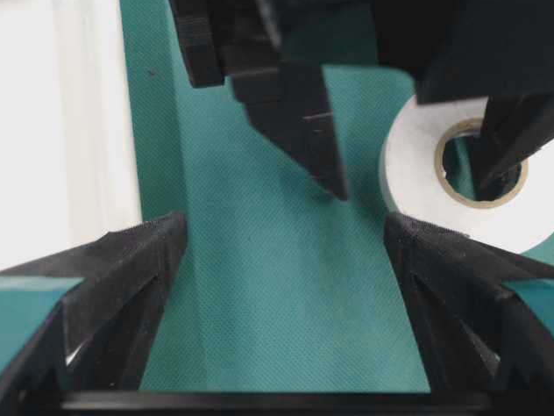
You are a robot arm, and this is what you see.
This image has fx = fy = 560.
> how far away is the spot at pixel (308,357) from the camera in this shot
Somewhere near 22.9 cm.
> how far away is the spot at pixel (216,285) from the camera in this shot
Somewhere near 23.4 cm.
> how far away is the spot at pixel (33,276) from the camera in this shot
Somewhere near 10.7 cm.
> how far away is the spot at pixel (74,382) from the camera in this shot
Somewhere near 12.3 cm.
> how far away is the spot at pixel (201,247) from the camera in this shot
Somewhere near 23.7 cm.
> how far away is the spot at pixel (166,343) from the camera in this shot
Somewhere near 23.1 cm.
